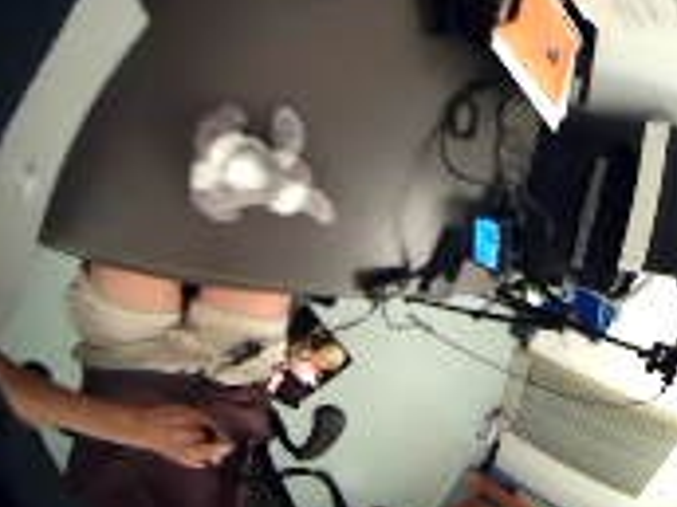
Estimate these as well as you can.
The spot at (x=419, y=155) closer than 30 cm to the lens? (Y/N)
N.
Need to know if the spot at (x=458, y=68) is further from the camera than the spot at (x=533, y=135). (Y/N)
N.
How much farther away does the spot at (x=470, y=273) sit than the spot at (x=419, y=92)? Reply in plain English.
The depth of the spot at (x=470, y=273) exceeds that of the spot at (x=419, y=92) by 21.6 cm.
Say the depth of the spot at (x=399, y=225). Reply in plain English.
Looking through the camera, the spot at (x=399, y=225) is about 51.9 cm away.
